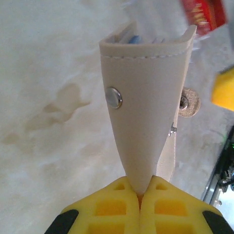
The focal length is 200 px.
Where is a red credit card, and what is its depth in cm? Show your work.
Location: (202, 11)
Edge pixels: (185, 17), (222, 3)
Size in pixels = √((222 − 185)² + (17 − 3)²) = 40 px
Physical size ≈ 5.7 cm
Depth = focal length × physical size ÷ size in pixels = 200 × 5.7 ÷ 40 = 28.5 cm
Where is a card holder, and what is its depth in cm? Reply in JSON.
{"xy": [147, 90], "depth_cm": 6.4}
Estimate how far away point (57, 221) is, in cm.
5.9
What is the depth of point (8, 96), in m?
0.14
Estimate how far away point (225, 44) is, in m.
0.55
